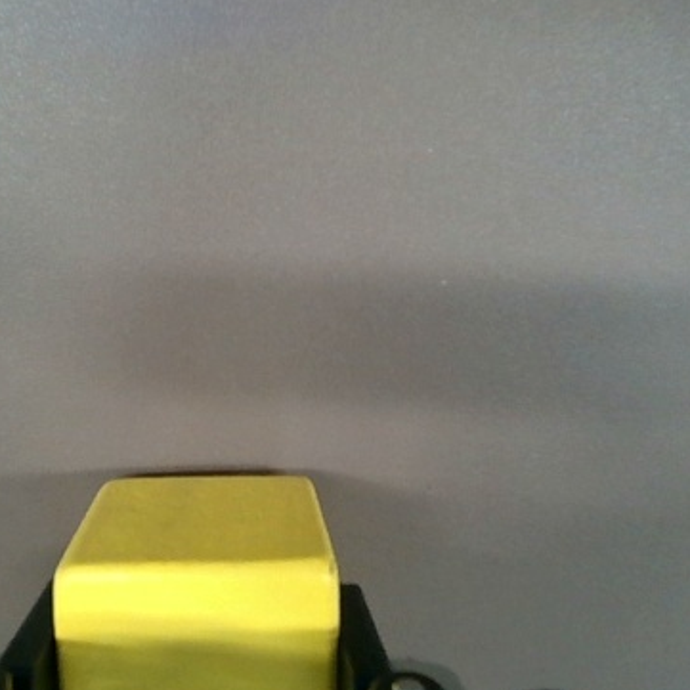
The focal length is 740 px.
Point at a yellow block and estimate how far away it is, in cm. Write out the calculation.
Pixel: (197, 582)
Opposite edges: (58, 643), (335, 643)
Span in pixels = 335 - 58 = 277 px
Physical span ≈ 4.8 cm
Distance from the camera = focal length × physical span / span in pixels = 740 × 4.8 / 277 = 12.8 cm
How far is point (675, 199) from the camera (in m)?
0.17
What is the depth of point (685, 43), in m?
0.17
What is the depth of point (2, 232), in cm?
16.7
